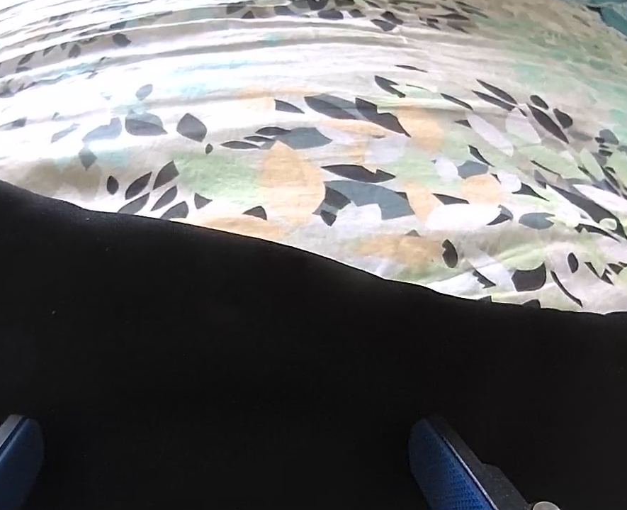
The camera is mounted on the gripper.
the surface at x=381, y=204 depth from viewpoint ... 0.176 meters
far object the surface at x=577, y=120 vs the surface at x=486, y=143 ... The surface at x=577, y=120
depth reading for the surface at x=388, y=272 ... 0.148 meters
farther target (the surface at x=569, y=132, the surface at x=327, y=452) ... The surface at x=569, y=132
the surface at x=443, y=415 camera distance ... 0.109 meters
